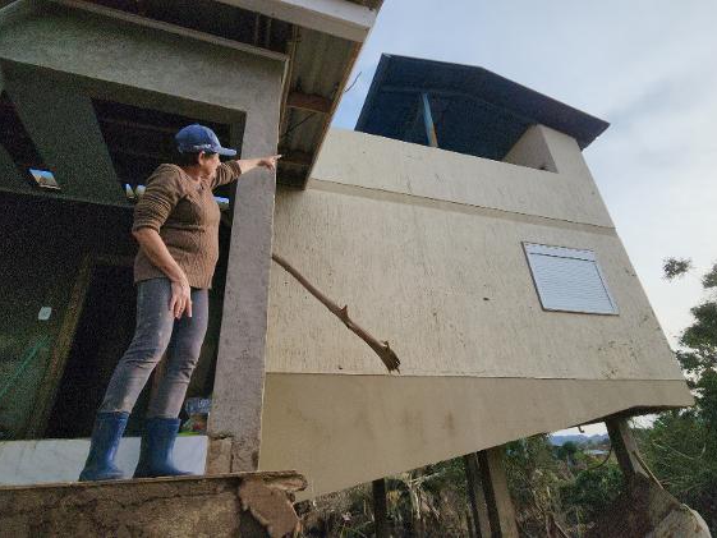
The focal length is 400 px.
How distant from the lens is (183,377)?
187 centimetres

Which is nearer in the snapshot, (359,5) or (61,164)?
(359,5)

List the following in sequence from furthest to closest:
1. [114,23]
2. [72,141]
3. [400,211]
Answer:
[400,211] > [72,141] > [114,23]

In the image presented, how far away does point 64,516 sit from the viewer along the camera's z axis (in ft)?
3.81

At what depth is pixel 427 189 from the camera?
616cm

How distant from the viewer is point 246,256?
7.98 ft

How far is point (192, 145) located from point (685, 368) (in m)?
19.6

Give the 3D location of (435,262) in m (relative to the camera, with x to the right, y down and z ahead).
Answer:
(1.04, -0.09, 5.40)

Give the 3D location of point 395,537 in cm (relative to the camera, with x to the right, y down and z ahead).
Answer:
(87, 629, 929)

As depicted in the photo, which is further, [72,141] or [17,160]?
[17,160]

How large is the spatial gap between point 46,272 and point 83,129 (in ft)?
7.10

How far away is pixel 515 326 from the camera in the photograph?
209 inches

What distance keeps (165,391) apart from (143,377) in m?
0.16

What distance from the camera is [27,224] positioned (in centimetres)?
490

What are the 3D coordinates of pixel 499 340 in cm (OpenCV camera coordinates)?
(181, 92, 511)

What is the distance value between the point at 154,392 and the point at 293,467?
86.7 inches

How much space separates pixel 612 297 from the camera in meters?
6.14

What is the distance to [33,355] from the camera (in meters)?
4.29

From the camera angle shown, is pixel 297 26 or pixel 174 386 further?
pixel 297 26

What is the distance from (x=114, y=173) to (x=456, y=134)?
7251 millimetres

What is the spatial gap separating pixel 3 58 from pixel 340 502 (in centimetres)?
1169

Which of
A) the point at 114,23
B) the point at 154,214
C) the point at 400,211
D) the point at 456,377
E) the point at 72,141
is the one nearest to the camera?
the point at 154,214

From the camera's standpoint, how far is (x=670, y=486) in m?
12.2
